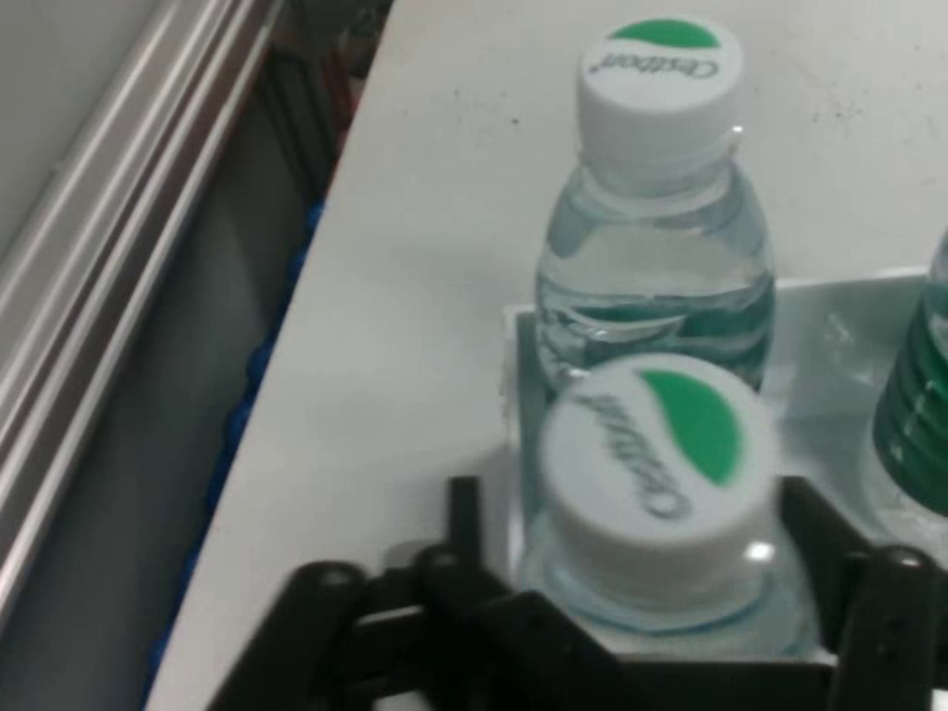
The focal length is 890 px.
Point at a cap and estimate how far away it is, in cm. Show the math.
Position in the image: (659, 82)
Edge pixels: (579, 102), (737, 93)
Size in the image = sqrt((737 - 579)**2 + (102 - 93)**2) = 158 px
Real size ~ 2.9 cm
Depth = focal length * real size / size in the image = 890 * 2.9 / 158 = 16.3 cm
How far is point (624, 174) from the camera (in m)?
0.18
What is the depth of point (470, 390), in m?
0.37
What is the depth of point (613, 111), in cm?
16.9
